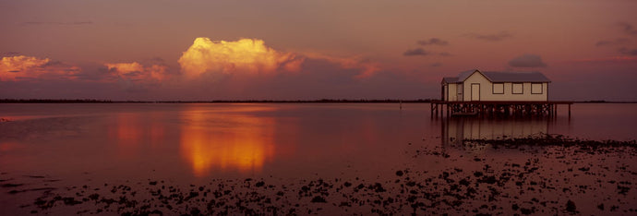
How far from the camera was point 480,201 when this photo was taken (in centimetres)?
1090

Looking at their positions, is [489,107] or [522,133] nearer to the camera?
[522,133]

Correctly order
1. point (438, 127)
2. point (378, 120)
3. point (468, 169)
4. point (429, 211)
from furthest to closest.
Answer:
1. point (378, 120)
2. point (438, 127)
3. point (468, 169)
4. point (429, 211)

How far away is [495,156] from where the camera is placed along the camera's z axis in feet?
62.8

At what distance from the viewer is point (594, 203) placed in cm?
1069

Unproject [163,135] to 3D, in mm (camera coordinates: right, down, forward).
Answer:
(-12839, 2261, 34688)

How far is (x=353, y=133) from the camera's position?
117ft

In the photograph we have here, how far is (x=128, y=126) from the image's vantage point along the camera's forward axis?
4684cm

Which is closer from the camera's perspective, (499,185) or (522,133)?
(499,185)

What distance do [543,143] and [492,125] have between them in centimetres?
1759

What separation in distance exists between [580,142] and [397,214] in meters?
20.4

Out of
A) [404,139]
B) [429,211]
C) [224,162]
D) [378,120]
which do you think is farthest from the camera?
[378,120]

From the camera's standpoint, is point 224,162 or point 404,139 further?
point 404,139

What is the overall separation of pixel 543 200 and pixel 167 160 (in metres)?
15.9

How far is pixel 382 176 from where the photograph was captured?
14.8 metres

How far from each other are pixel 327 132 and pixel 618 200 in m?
27.0

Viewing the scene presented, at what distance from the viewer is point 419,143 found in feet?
86.8

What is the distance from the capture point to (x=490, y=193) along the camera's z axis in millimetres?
11711

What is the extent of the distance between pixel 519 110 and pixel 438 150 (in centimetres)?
5175

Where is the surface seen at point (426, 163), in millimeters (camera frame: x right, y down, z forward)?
(4544, 2340, 17500)

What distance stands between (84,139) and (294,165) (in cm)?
2009

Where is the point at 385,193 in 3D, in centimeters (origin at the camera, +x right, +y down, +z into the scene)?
(193, 246, 1205)

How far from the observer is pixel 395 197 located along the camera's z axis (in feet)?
37.9
